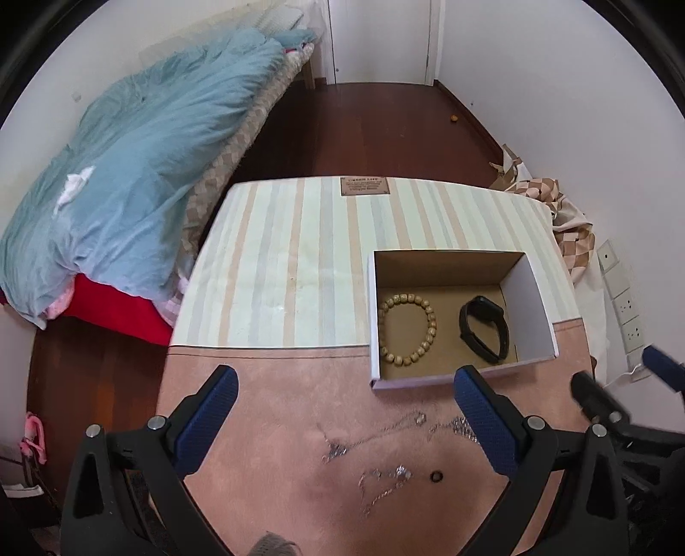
What distance separates the spot at (385, 113) from the camera? Give it in centimetres.
Answer:
140.9
Camera-to-table seen at (291, 265) range? Give it in centimetres.
Answer:
32.9
In this picture, how far from the camera is the spot at (214, 478)? Give it in centimetres.
Answer:
20.7
Locate the open white cardboard box with one point.
Answer:
(540, 300)
